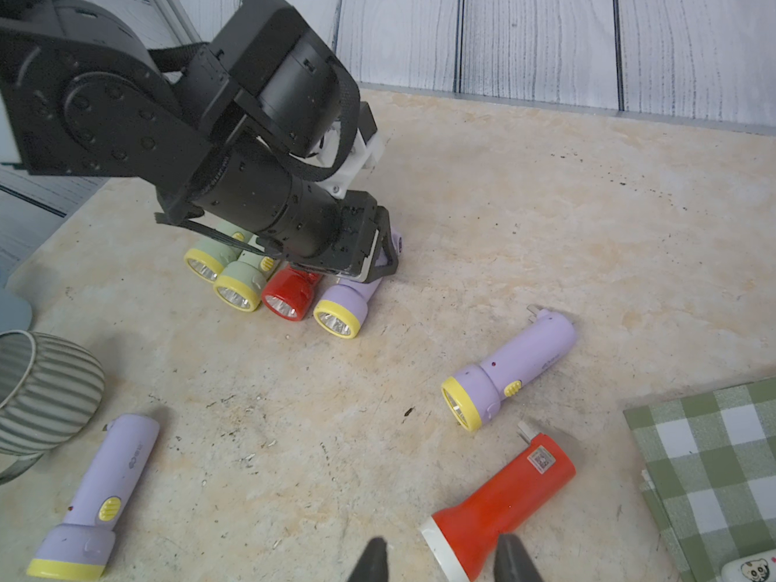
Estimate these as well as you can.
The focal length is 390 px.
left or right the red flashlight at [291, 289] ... left
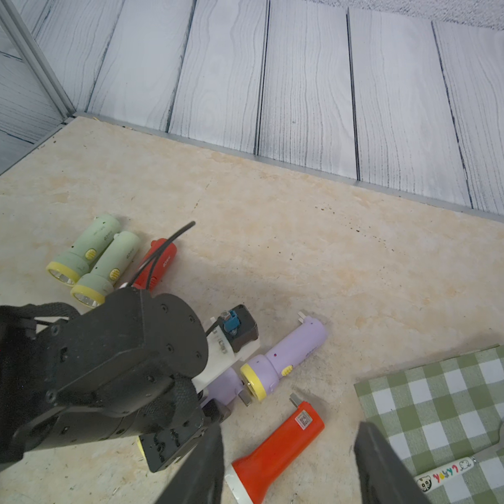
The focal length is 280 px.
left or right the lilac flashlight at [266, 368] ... left
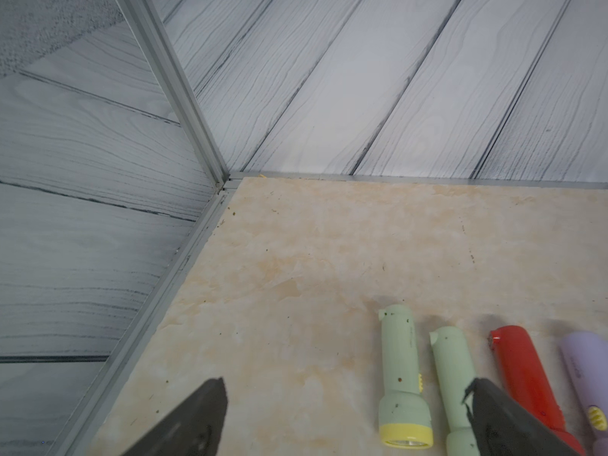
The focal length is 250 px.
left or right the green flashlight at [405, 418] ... right
